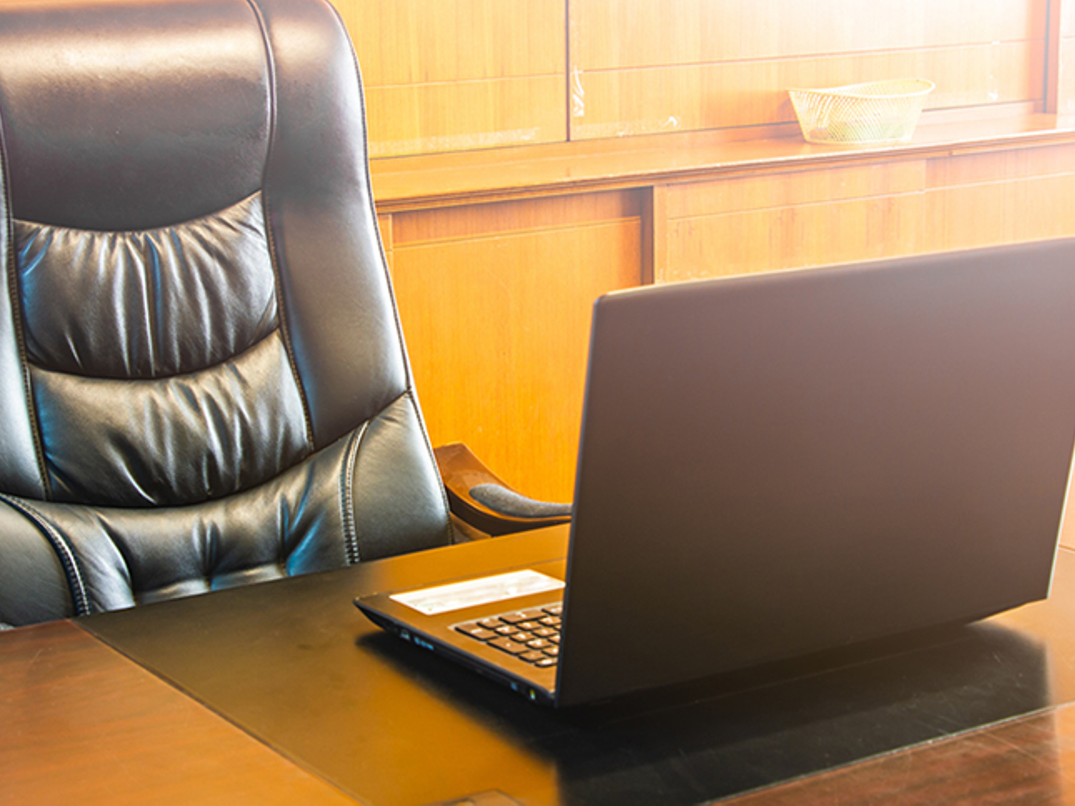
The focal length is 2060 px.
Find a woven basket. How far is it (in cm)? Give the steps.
Position in the image: (860, 112)
Opposite edges: (797, 119), (934, 89)
Apparent span = sqrt((934 - 797)^2 + (119 - 89)^2) = 140 px
Physical span ≈ 23.4 cm
Distance from the camera = focal length * physical span / apparent span = 2060 * 23.4 / 140 = 344.3 cm
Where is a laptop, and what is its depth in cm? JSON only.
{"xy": [795, 468], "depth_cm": 133.9}
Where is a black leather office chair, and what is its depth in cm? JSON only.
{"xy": [112, 308], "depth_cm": 191.6}
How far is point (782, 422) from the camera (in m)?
1.326
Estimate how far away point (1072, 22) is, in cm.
398.8
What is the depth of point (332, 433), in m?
1.978
